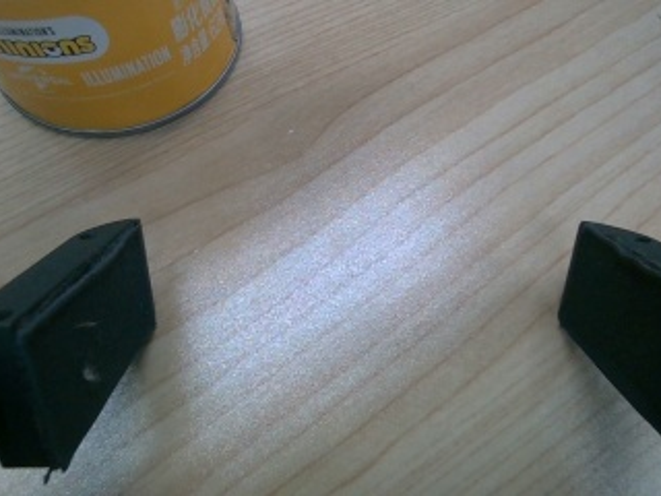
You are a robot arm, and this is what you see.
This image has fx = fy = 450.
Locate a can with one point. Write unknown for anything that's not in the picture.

[89, 63]

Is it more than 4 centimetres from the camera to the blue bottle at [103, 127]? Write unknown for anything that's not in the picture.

unknown

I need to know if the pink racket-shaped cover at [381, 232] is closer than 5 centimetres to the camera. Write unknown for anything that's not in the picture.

unknown

